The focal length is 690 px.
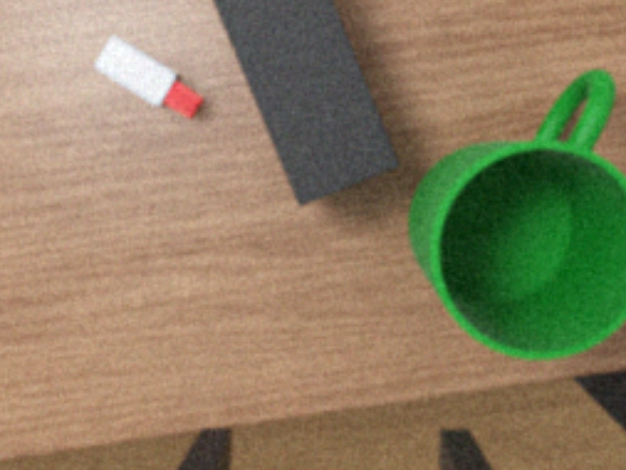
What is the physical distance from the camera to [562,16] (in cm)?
32.1

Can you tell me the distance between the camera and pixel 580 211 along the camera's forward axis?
314mm

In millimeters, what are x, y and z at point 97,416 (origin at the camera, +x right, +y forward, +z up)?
(-107, 356, -90)

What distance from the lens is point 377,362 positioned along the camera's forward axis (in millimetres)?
346

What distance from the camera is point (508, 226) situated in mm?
331

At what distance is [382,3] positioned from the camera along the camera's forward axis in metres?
0.324

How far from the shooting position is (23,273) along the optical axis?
34.8 centimetres

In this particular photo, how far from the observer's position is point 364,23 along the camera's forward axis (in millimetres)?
325

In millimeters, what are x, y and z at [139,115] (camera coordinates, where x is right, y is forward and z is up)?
(-84, 335, 59)

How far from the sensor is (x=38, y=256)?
1.137ft
